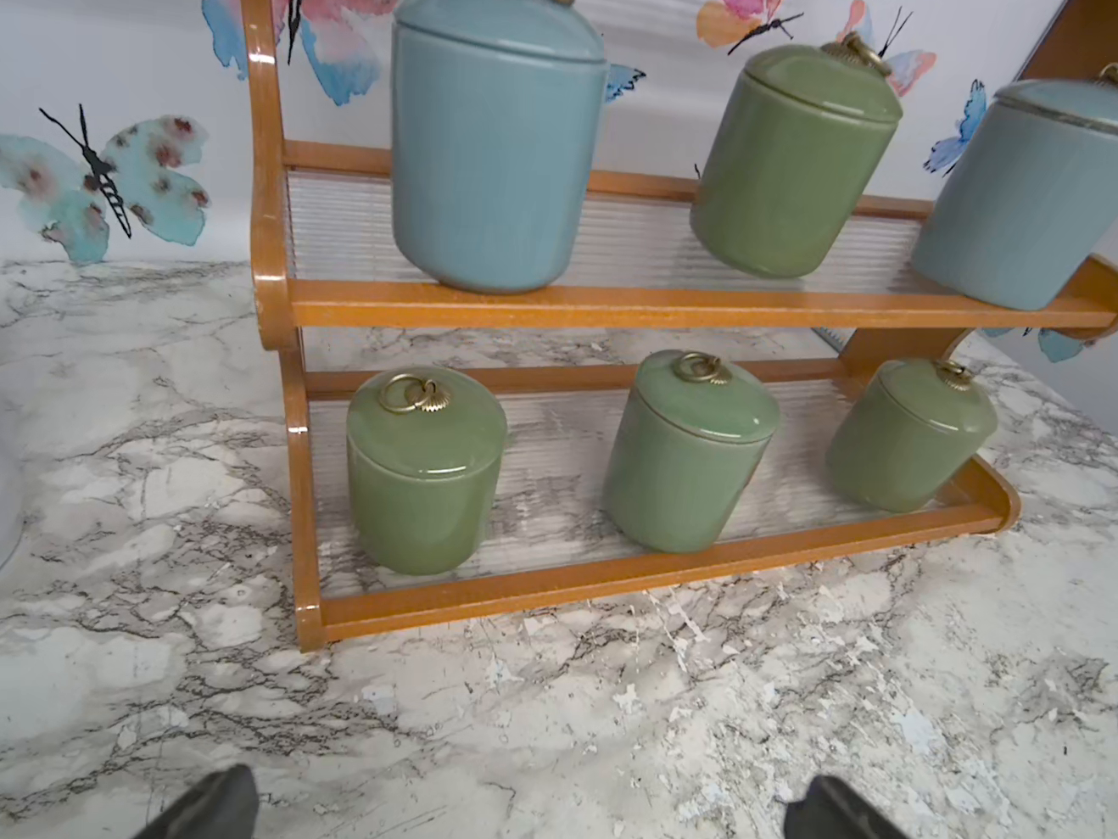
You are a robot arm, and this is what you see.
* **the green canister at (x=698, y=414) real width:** 7.3 centimetres.
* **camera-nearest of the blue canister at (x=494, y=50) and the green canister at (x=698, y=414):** The blue canister.
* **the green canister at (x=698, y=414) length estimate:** 10.4 centimetres.
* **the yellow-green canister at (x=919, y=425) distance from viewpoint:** 35.3 centimetres.
